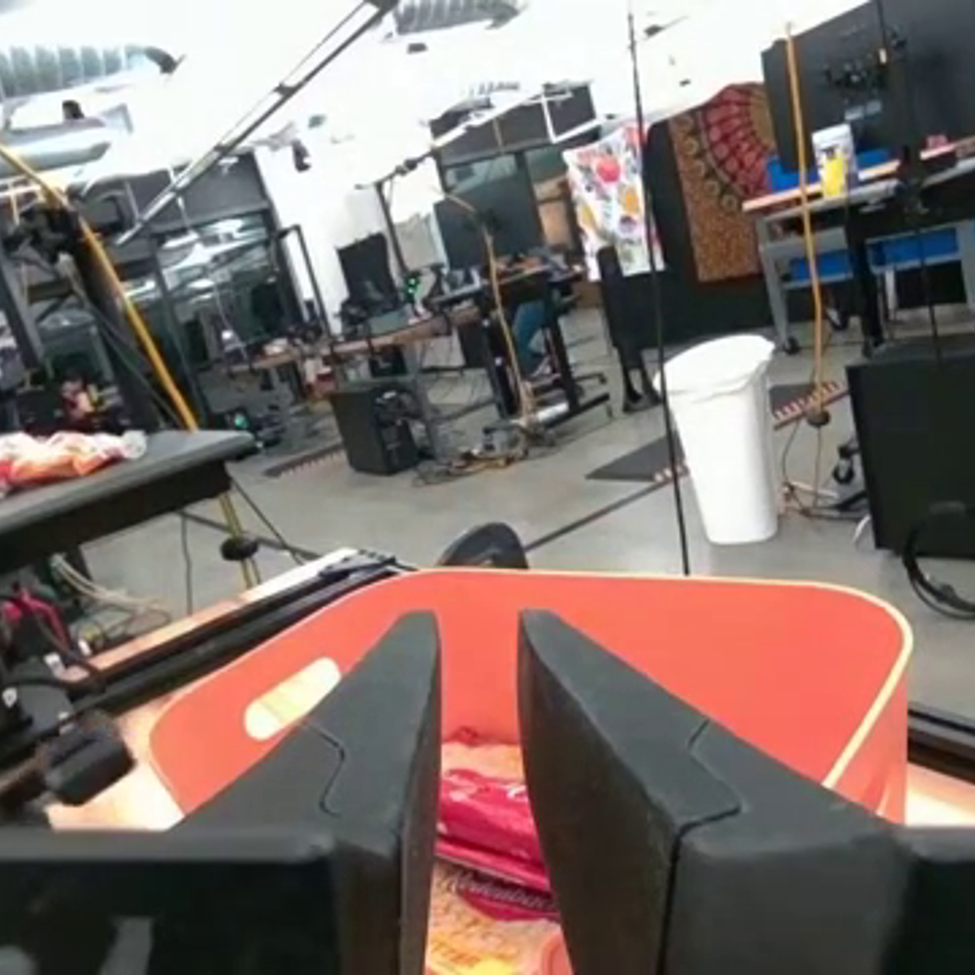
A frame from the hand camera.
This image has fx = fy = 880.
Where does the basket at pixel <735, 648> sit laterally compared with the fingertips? 12.2 cm right
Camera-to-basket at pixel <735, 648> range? about 34.8 cm
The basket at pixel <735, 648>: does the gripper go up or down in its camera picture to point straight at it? down
